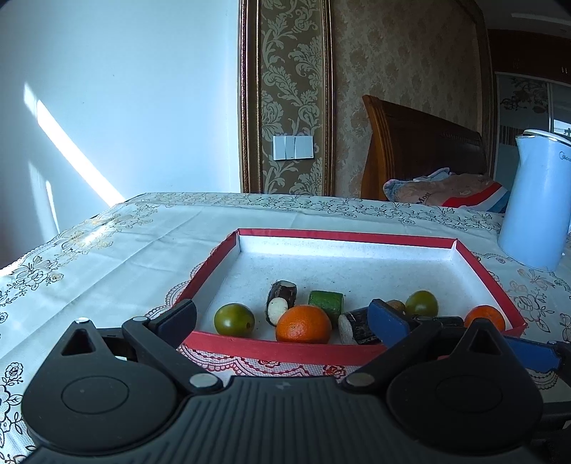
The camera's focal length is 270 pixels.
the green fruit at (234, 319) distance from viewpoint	21.0 centimeters
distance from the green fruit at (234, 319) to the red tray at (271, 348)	4.3 centimeters
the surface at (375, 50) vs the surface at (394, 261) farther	the surface at (375, 50)
